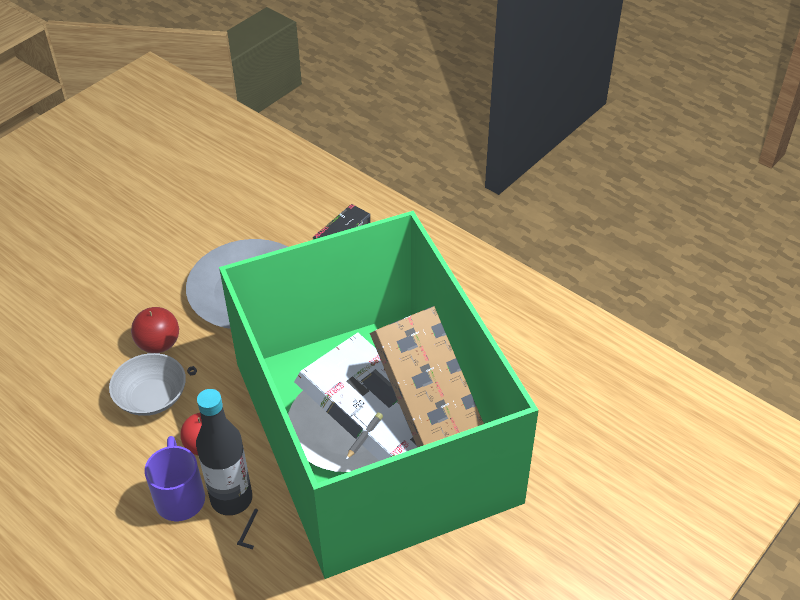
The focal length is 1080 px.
Between the bottle seen at (222, 457) and the bowl seen at (147, 384), which is nearer the lens? The bottle.
Find the distance between pixel (144, 359) and pixel (458, 480). [metres] 0.56 m.
Depth estimate for pixel (144, 359), please. [metres] 1.66 m.
What is the distance between the box seen at (426, 377) and the bowl seen at (147, 384), measured point to point, in metres? 0.47 m.
What's the range from the camera to the mug seen at (174, 473), in metres? 1.54 m.
From where this photo was taken, how far away is the box seen at (426, 377), in metres? 1.47 m.
More than 3.4 m between the camera and pixel (458, 480)? Reply YES or NO. NO.
